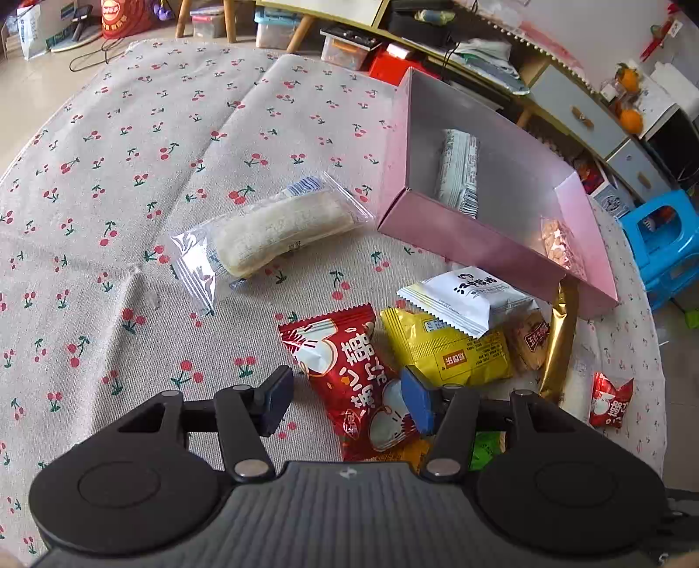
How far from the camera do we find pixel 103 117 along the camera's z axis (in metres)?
0.188

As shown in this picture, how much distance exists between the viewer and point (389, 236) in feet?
0.709

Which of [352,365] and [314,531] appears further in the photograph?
[352,365]

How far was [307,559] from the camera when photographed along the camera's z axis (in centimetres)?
3.7

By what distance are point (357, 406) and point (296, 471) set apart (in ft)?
0.263

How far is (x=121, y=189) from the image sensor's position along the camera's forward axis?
17.1 centimetres

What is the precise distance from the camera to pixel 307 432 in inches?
5.98

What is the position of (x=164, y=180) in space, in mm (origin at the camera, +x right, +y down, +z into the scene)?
(-122, -78, 184)

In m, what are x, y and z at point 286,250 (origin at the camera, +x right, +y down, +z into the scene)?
(-0.033, -0.026, 0.178)

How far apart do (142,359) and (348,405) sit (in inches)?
4.19

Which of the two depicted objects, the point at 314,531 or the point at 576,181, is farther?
the point at 576,181

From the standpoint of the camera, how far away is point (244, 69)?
0.257 m

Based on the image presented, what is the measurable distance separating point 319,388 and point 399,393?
37mm

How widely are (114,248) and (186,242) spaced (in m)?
0.048

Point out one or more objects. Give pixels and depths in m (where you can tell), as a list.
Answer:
- blue stool (664, 245)
- grey-white wrapped bar (459, 171): 0.228 m
- pink box (472, 245): 0.207 m
- red packet (350, 385): 0.138 m

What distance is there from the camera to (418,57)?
80.9cm

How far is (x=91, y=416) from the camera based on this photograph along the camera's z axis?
118mm

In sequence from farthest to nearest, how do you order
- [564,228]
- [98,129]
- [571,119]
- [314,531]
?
[571,119] > [564,228] > [98,129] > [314,531]
